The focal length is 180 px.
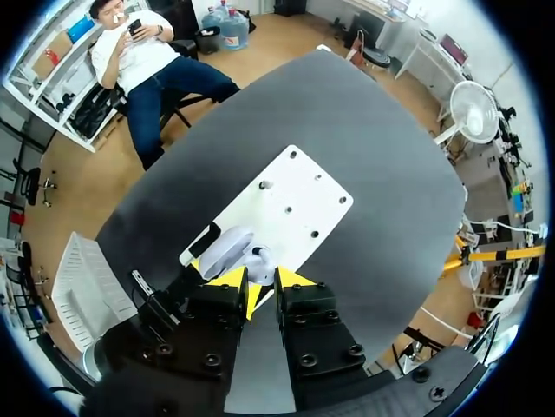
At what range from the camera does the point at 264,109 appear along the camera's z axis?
1.172 feet

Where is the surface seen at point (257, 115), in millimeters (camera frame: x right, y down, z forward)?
(-20, -182, 354)

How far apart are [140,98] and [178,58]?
0.285 meters

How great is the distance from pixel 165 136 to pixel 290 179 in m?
1.264

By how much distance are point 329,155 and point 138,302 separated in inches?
19.81

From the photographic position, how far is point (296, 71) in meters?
0.385

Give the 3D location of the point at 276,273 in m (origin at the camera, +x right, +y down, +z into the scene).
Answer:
(0.006, 0.046, 0.113)

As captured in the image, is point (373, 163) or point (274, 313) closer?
point (274, 313)

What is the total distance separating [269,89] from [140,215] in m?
0.398

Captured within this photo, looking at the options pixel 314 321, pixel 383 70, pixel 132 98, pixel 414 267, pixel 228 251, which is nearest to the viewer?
pixel 314 321

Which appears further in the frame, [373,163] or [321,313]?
[373,163]

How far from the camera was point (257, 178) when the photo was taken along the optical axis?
1.047ft

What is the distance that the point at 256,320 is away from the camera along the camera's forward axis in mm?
277

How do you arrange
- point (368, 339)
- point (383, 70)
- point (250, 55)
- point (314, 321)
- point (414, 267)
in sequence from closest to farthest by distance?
point (314, 321) → point (368, 339) → point (414, 267) → point (250, 55) → point (383, 70)

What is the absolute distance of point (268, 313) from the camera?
28.0 cm

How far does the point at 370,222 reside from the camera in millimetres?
311

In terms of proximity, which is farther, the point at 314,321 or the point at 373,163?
the point at 373,163

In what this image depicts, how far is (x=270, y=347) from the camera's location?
0.869 feet

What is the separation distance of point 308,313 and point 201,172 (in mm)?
313

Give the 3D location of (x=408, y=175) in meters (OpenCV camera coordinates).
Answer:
(0.326, -0.063, 0.331)

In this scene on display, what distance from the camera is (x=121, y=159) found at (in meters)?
1.147

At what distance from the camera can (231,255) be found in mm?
116

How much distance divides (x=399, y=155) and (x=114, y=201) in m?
1.688
